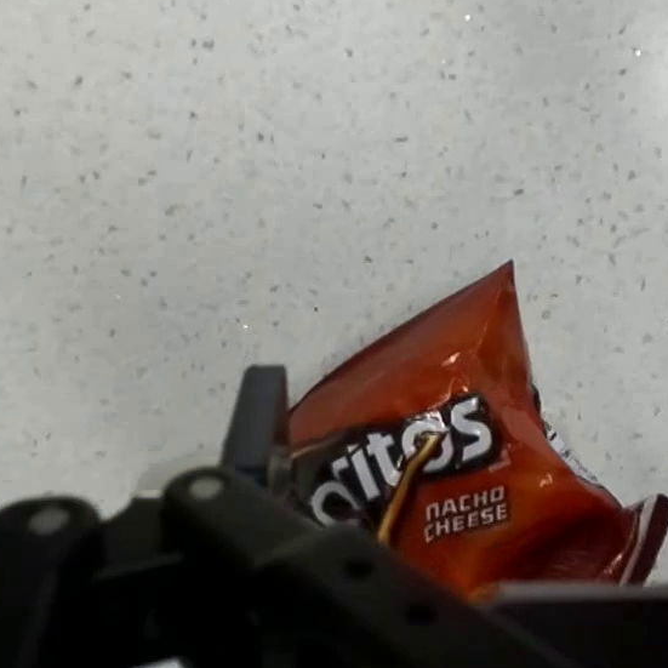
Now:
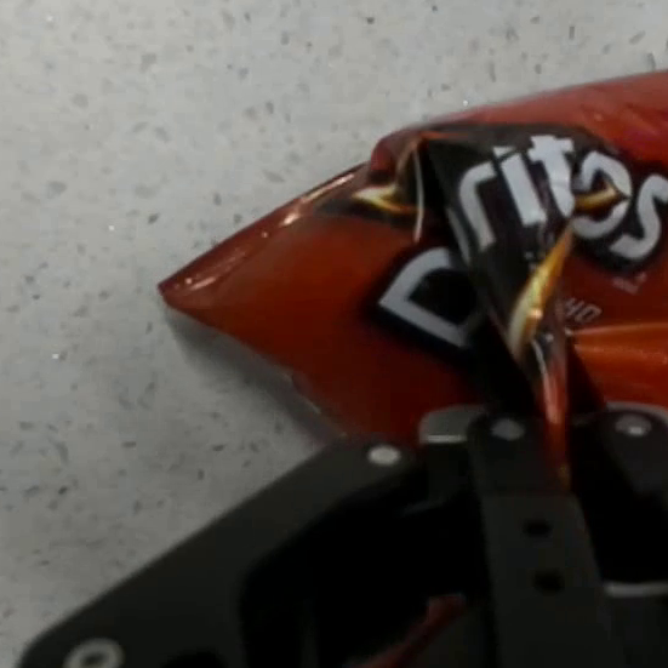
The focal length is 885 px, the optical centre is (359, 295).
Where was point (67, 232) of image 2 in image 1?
[111, 479]
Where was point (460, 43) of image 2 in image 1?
[336, 326]
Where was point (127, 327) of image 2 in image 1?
hidden
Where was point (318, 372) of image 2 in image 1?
hidden
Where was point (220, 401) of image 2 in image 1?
hidden
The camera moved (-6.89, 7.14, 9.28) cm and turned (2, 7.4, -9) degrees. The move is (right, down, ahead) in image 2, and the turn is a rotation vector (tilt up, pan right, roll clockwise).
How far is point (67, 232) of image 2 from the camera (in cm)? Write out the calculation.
In image 1: (111, 479)
Lens distortion: small
Corrected for the turn = (111, 479) rotated by (-2, -7.4, 9) degrees = (-50, 468)
Disparity in y = 468 - 232 = 236 px
Pixels from centre = 468 - 295 = 173 px
Depth = (focal length * move down - pixels from centre * move ahead) / disparity = (885 * 7.14 - 173 * 9.28) / 236 = (6318.9 - 1605.44) / 236 = 4713.46 / 236 = 20.0 cm
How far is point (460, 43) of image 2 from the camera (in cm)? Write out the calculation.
In image 1: (336, 326)
Lens distortion: small
Corrected for the turn = (336, 326) rotated by (-2, -7.4, 9) degrees = (214, 344)
Disparity in y = 344 - 43 = 301 px
Pixels from centre = 344 - 295 = 49 px
Depth = (focal length * move down - pixels from centre * move ahead) / disparity = (885 * 7.14 - 49 * 9.28) / 301 = (6318.9 - 454.72) / 301 = 5864.18 / 301 = 19.5 cm
